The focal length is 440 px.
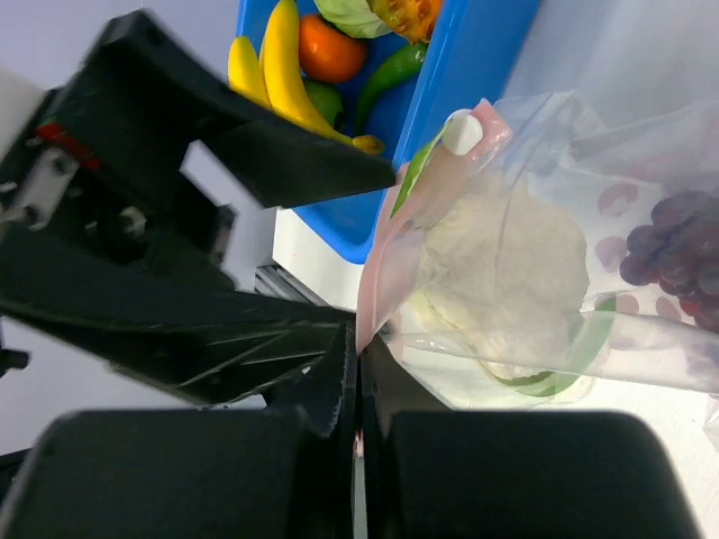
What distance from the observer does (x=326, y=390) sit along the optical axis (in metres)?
0.088

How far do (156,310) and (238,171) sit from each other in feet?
0.330

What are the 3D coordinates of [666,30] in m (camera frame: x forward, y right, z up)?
(0.289, 0.201, 0.162)

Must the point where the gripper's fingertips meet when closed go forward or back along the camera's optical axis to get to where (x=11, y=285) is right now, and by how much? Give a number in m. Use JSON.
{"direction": "back", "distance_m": 0.044}

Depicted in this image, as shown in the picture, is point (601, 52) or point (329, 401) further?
point (601, 52)

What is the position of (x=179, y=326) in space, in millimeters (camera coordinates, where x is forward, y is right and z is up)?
(128, -54, -15)

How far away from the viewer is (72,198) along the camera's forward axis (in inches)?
5.84

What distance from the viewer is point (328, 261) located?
0.628 m

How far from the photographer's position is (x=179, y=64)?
16.7 cm

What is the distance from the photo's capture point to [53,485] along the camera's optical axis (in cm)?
3.1

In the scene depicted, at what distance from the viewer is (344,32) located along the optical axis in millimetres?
458

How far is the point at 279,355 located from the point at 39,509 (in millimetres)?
139

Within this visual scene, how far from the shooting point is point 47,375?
619mm

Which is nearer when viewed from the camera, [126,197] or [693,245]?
[126,197]

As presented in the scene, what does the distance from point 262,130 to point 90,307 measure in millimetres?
103

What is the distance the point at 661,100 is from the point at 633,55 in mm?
39

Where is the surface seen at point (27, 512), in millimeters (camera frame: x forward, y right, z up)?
(30, -23, -16)

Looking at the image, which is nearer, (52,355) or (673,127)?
(673,127)

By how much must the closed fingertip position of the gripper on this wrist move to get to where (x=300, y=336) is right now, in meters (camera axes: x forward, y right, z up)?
(0.004, -0.020, -0.002)

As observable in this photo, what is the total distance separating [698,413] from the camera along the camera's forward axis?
0.305 meters

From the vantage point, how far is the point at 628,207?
12.00 inches

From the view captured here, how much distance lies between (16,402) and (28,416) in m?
0.032

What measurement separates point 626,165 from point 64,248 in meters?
0.344

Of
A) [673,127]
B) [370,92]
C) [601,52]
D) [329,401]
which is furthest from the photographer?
[370,92]

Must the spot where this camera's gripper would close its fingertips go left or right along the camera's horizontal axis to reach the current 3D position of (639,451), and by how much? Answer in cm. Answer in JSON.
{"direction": "right", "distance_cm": 2.2}

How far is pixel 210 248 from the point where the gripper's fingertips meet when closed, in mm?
91

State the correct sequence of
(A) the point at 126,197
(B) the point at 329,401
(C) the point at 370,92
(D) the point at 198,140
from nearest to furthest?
(B) the point at 329,401 < (A) the point at 126,197 < (D) the point at 198,140 < (C) the point at 370,92
